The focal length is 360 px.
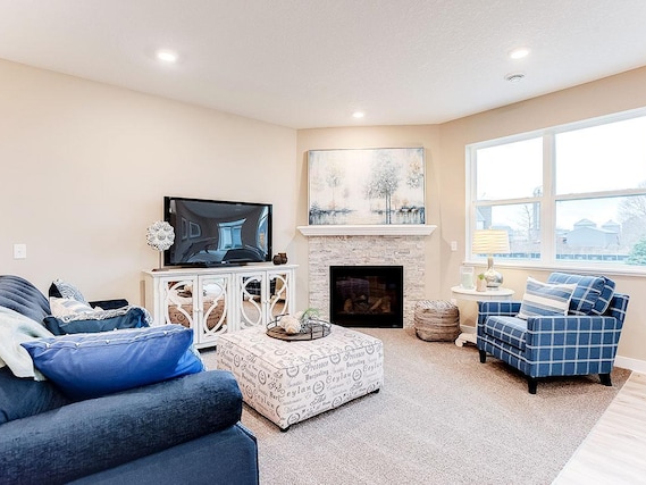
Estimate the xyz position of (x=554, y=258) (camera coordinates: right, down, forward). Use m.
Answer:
(2.45, 0.17, 3.74)

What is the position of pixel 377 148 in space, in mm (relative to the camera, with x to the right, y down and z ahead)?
(719, -1239, 4687)

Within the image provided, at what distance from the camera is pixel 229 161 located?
426 cm

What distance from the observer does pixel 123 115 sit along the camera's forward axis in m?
3.55

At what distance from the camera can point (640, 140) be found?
3.24m

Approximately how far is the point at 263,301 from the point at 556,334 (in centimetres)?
281

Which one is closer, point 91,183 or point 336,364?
point 336,364

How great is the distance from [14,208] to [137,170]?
1.04 meters

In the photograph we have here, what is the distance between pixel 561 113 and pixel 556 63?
2.60 feet

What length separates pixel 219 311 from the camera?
12.5ft

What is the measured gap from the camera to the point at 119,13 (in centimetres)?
235

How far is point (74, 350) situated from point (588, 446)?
2563 mm

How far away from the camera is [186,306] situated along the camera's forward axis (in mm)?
3612

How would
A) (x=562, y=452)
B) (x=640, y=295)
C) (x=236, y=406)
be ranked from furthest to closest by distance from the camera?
(x=640, y=295), (x=562, y=452), (x=236, y=406)

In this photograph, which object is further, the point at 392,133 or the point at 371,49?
the point at 392,133

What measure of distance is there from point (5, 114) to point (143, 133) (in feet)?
3.45

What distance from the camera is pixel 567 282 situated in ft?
10.1

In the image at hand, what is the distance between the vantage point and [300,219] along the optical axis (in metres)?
4.84

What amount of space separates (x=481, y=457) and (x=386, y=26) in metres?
2.76

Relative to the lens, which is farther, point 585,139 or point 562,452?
point 585,139

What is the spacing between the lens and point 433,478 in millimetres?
1742

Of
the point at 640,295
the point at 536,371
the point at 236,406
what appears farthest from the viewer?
the point at 640,295

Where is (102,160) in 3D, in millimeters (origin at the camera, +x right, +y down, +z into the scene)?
(-2104, -782, 3443)
